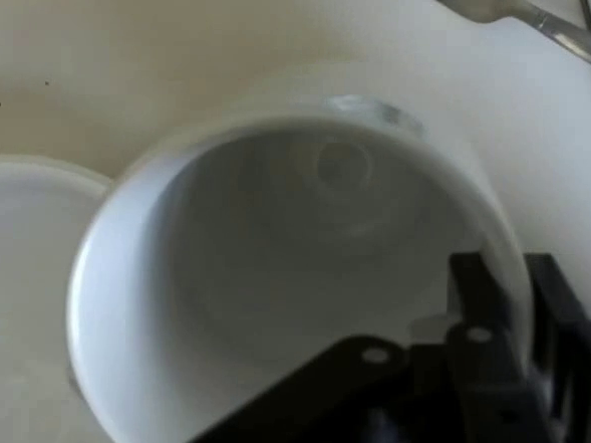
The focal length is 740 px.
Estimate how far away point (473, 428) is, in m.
0.095
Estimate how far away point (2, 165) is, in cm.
26.4
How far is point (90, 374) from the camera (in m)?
0.158
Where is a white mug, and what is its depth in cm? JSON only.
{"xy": [283, 223], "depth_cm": 26.5}
